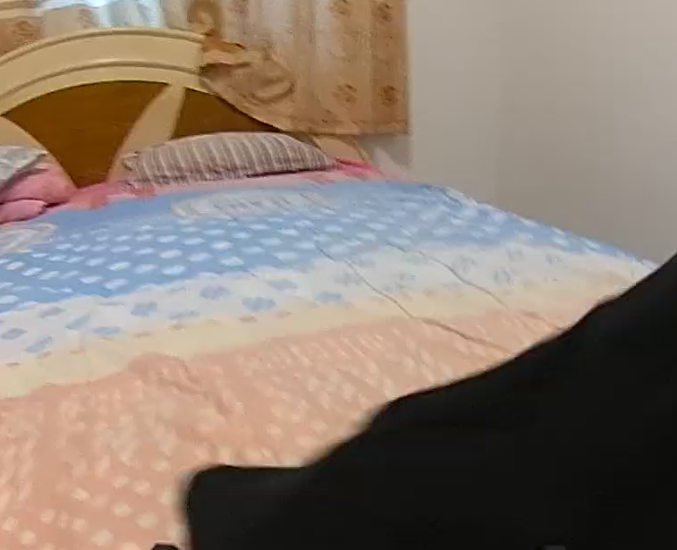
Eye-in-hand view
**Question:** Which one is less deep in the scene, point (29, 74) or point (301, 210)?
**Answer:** point (301, 210)

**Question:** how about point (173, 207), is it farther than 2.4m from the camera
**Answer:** no

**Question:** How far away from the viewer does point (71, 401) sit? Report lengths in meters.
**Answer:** 0.36

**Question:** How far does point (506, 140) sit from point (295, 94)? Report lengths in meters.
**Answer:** 0.87

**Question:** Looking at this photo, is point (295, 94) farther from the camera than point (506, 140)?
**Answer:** no

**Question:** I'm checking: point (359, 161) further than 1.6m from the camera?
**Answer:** yes

